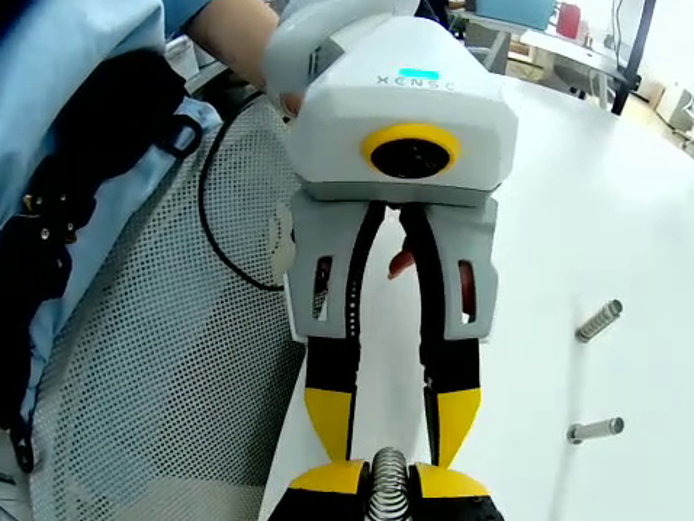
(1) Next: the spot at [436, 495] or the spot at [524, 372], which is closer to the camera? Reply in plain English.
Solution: When the spot at [436, 495] and the spot at [524, 372] are compared by distance to the camera, the closer is the spot at [436, 495].
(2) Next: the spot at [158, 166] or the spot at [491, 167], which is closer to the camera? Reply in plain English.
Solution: When the spot at [158, 166] and the spot at [491, 167] are compared by distance to the camera, the closer is the spot at [491, 167].
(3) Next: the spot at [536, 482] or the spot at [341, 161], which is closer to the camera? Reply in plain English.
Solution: When the spot at [536, 482] and the spot at [341, 161] are compared by distance to the camera, the closer is the spot at [341, 161].
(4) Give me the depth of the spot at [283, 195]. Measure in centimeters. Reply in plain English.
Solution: The spot at [283, 195] is at a depth of 27.1 cm.
